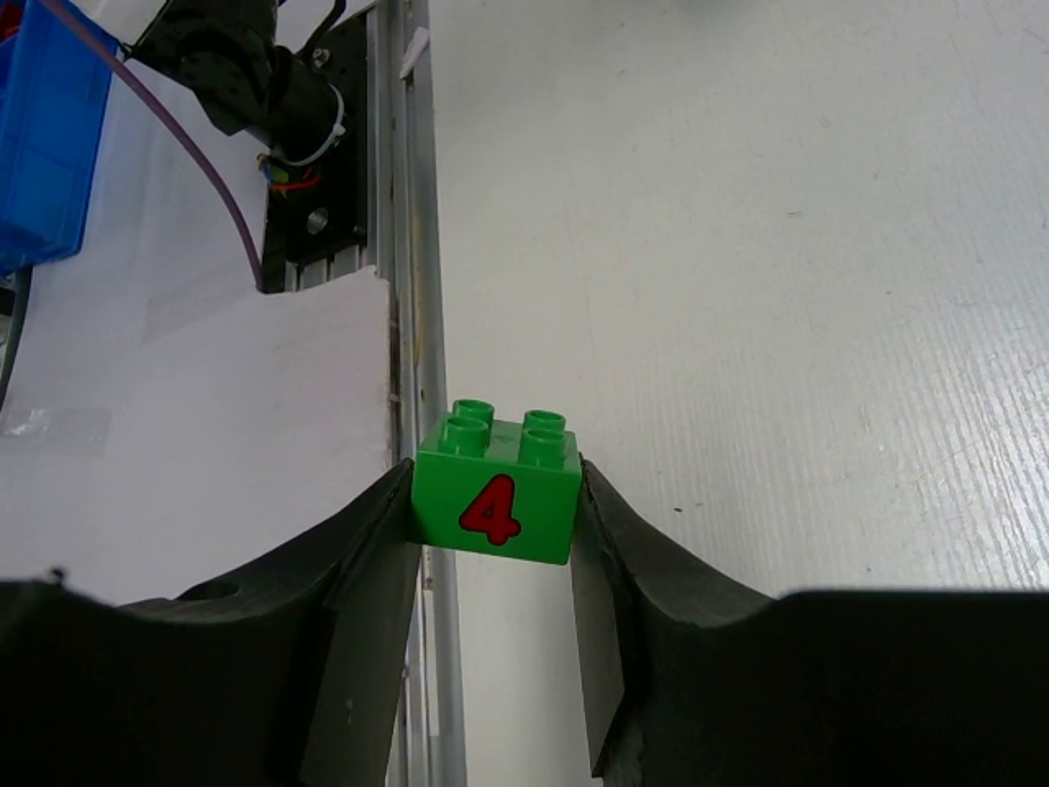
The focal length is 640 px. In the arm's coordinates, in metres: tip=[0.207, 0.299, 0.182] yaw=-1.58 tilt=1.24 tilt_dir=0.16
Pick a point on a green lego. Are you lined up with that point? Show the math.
Green lego: pixel (497, 484)
Going straight down, the gripper lands at: (497, 474)
Gap right in the image ~ 0.013 m
Gap up in the image ~ -0.008 m
Image right, in the arm's axes = (cos(yaw), sin(yaw)) = (cos(-1.58), sin(-1.58)) = (-0.009, -1.000)
Image up, in the arm's axes = (-sin(yaw), cos(yaw)) = (1.000, -0.009)
Move = gap right * image right + gap up * image up = 0.013 * (-0.009, -1.000) + (-0.008) * (1.000, -0.009) = (-0.008, -0.013) m
Target = tip + move = (0.207, 0.299) + (-0.008, -0.013) = (0.199, 0.286) m
Distance to move = sqrt((-0.008)**2 + (-0.013)**2) = 0.015 m
Lined up (within 0.02 m)? 0.015 < 0.02, so yes
